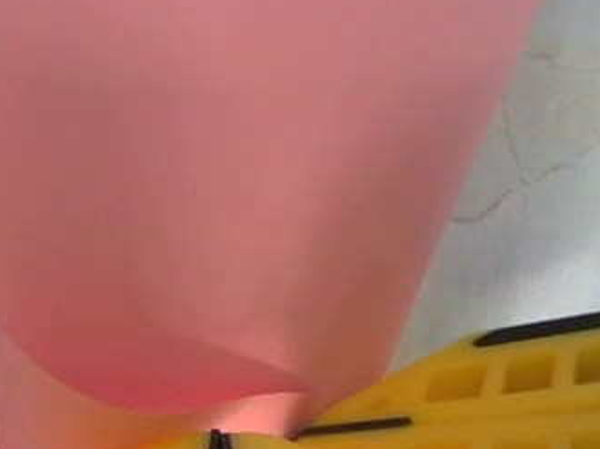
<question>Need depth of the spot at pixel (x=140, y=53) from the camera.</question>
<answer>3.3 inches</answer>
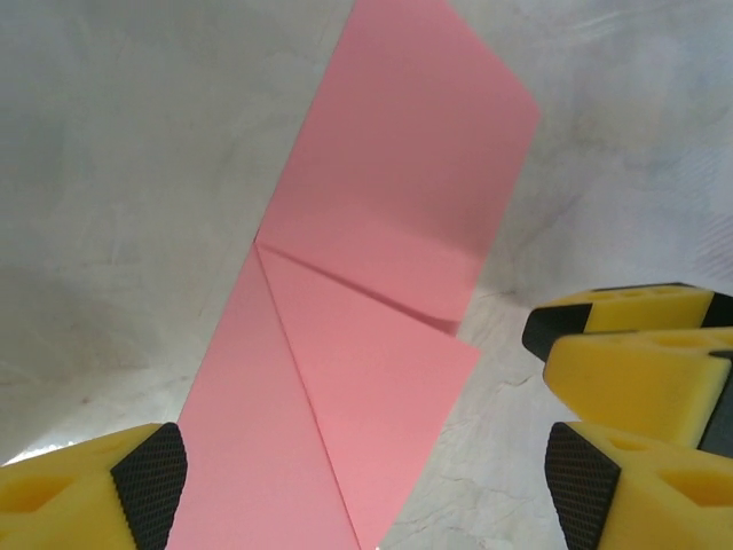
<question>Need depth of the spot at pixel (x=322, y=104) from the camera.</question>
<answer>5.0 inches</answer>
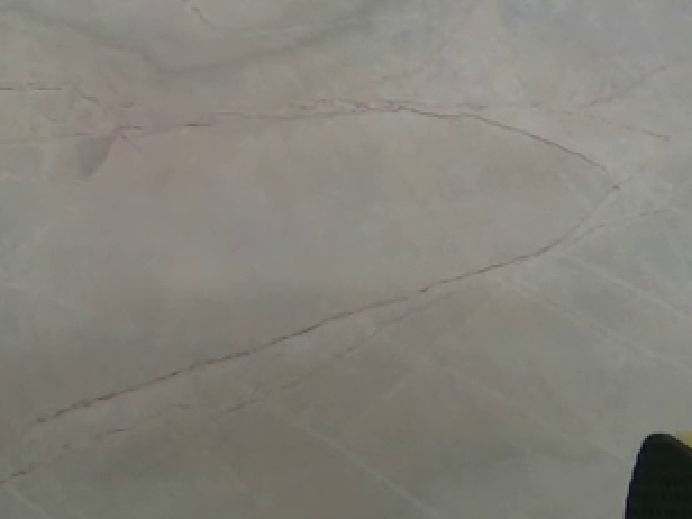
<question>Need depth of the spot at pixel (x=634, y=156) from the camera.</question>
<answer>7.4 inches</answer>
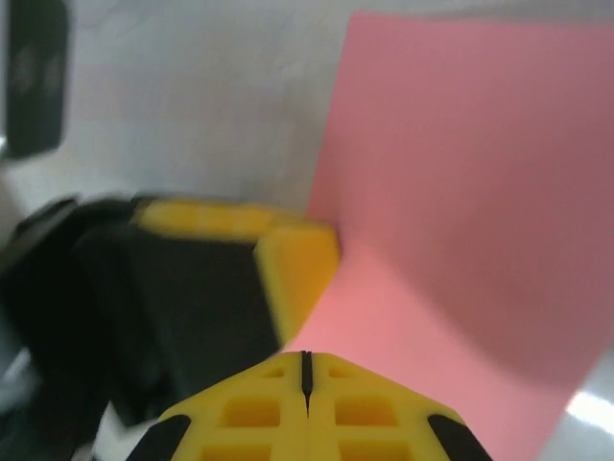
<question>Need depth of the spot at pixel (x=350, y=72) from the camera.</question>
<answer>4.7 inches</answer>
